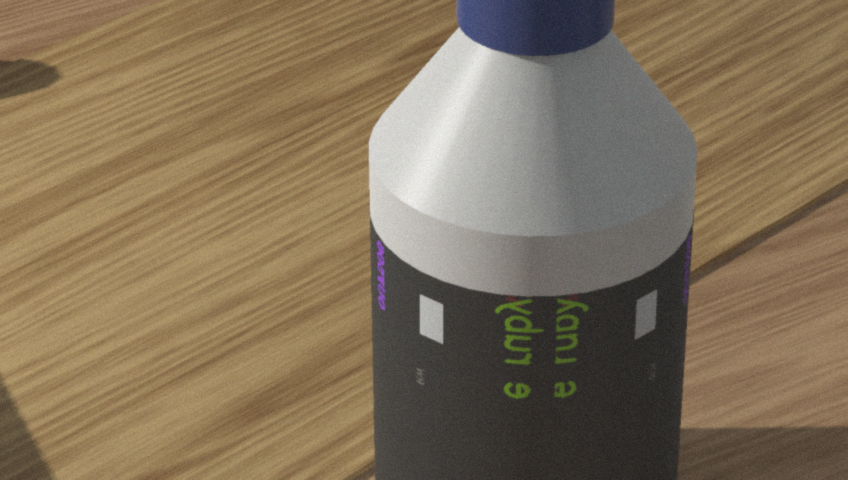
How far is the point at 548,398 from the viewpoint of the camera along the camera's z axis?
497 mm

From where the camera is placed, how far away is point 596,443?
1.660 feet

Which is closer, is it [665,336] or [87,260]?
[665,336]

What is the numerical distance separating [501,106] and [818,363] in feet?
0.515

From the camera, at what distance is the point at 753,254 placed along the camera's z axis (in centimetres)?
64.2

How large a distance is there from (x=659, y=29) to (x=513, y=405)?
0.858 feet

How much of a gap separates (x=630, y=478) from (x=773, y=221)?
15.3 centimetres

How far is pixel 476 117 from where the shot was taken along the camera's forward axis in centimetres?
48.0

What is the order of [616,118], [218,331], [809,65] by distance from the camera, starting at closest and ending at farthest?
[616,118], [218,331], [809,65]

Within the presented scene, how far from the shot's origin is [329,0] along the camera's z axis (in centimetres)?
75.3

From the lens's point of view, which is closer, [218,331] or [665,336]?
[665,336]

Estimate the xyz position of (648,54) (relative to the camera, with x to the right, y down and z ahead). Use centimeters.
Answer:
(6.4, -5.2, 72.5)

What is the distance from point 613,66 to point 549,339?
2.10 inches

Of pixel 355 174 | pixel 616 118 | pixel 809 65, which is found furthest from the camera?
pixel 809 65

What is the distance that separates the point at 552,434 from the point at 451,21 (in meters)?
0.261

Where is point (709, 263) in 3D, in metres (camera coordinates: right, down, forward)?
(0.071, 0.006, 0.637)

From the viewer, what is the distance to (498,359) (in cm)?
49.2

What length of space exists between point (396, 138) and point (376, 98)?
8.36 inches

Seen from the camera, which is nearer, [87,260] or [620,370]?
[620,370]

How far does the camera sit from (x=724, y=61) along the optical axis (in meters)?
0.721

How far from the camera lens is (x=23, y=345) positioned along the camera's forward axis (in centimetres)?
60.8

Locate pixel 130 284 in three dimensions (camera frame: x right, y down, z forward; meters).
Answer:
(-0.072, 0.011, 0.629)

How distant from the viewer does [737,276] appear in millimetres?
634
